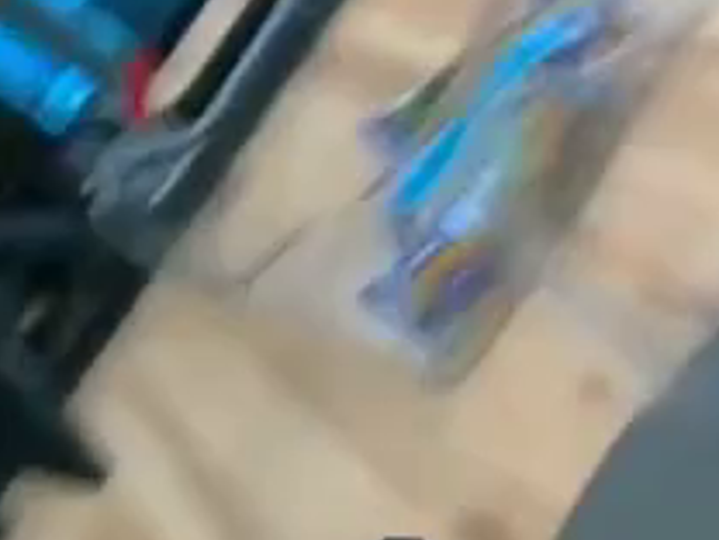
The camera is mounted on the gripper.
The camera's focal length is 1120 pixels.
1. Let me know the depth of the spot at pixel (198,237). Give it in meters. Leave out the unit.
0.700
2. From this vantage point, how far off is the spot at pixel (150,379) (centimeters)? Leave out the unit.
65.3
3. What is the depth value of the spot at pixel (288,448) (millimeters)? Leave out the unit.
523
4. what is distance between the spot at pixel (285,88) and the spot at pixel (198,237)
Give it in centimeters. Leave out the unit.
10.4
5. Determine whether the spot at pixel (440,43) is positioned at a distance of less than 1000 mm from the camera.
Yes.
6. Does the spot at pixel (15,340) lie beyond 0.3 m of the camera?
Yes.
